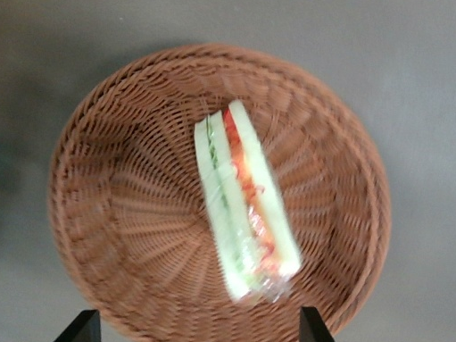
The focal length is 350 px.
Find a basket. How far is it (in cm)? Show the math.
Location: (130, 220)
Edges: (77, 286), (360, 124)
Span in pixels = √((360 - 77)² + (286 - 124)²) = 326 px
True span ≈ 28.6 cm
Depth = focal length × true span / span in pixels = 350 × 28.6 / 326 = 30.7 cm
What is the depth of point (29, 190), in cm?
36.0
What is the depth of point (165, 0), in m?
0.297
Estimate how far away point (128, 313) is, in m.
0.336
